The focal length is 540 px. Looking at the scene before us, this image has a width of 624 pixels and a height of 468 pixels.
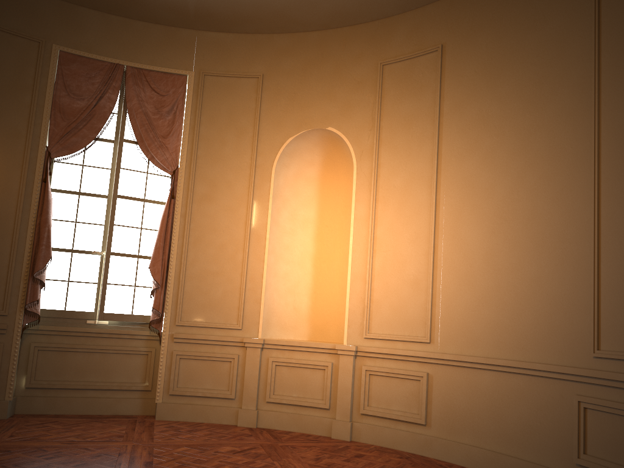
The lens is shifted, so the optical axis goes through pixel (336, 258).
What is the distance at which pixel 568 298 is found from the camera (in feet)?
12.5

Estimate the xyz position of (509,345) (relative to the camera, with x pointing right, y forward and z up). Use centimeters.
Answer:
(135, 422, -67)

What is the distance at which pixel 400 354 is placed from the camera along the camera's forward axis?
493 cm

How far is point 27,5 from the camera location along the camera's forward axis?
5.48 metres

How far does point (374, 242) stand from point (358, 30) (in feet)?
7.58

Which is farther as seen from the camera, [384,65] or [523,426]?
[384,65]

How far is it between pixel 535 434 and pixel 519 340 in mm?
687

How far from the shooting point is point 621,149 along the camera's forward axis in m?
3.52

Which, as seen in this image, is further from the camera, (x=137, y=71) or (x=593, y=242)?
(x=137, y=71)

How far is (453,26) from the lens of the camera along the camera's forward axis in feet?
16.7

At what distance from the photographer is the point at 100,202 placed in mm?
5831

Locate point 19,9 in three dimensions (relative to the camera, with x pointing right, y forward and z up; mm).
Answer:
(-3189, 5433, 2509)

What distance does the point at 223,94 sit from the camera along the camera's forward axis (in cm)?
600

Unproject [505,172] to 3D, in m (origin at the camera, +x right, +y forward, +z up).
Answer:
(1.39, 4.46, 0.72)

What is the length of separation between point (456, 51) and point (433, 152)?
3.15ft

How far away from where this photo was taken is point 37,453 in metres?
3.97

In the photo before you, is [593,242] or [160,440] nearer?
[593,242]

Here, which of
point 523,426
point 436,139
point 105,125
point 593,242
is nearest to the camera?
point 593,242

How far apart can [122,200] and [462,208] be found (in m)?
3.57

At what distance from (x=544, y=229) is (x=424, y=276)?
1.22 metres

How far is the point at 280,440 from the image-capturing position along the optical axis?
491 centimetres

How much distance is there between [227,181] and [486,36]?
2.96 metres

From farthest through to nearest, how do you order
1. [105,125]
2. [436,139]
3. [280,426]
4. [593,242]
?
[105,125], [280,426], [436,139], [593,242]
